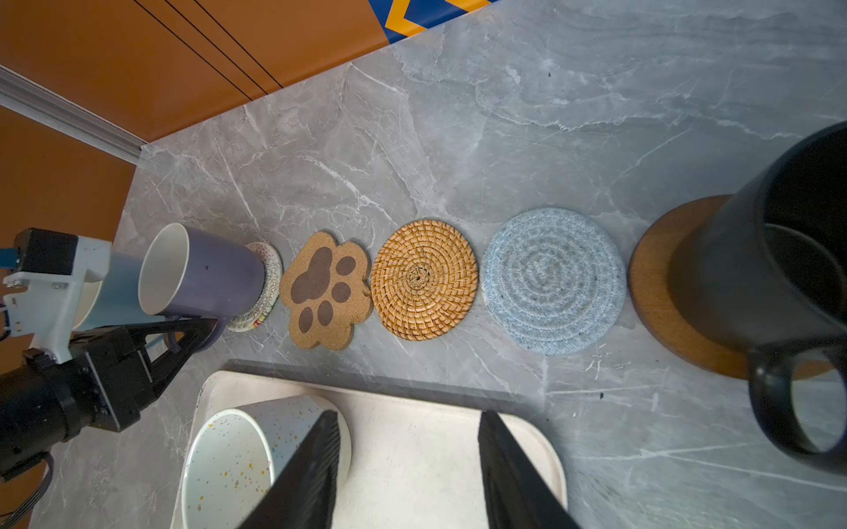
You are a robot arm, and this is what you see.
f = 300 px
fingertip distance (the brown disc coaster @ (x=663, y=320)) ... 7.5in.
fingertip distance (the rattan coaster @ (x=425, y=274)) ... 7.3in.
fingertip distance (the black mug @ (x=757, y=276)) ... 5.7in.
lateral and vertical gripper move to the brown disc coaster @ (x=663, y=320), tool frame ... 6.5in to the right and 1.4in down.
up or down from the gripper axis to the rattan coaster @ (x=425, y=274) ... Down.
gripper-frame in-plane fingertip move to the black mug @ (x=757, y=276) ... 5.4in to the right and 1.1in up.
